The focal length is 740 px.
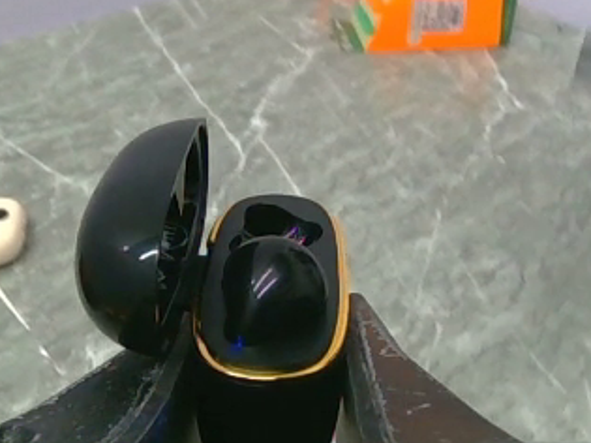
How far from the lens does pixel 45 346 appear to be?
39.0 cm

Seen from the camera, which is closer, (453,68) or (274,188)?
(274,188)

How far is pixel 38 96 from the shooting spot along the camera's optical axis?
2.000ft

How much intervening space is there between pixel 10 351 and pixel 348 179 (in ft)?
0.807

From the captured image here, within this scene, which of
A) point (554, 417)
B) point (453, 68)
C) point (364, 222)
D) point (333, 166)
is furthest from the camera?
point (453, 68)

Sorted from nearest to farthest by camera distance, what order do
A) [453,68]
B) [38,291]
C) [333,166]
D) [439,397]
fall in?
1. [439,397]
2. [38,291]
3. [333,166]
4. [453,68]

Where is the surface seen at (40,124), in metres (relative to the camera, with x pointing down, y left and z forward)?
(-0.075, 0.198, 0.573)

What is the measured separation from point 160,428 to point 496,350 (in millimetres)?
331

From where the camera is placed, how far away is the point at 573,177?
518 mm

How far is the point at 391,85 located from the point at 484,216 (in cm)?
19.0

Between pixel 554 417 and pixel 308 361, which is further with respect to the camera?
pixel 554 417

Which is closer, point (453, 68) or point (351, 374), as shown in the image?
point (351, 374)

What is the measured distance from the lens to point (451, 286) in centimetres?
42.7

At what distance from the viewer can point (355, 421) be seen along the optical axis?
83 millimetres

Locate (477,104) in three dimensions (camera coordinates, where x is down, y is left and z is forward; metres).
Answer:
(-0.097, -0.151, 0.604)

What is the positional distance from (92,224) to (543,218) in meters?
0.423

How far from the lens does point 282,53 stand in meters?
0.677

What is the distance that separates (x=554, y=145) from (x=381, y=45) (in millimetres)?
201

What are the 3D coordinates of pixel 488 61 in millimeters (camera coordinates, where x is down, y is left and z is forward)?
(-147, -178, 670)

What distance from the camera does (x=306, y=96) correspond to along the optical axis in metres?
0.610

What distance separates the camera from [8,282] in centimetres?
42.9

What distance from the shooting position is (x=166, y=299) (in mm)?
101

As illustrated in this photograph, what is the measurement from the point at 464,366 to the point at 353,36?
413 millimetres
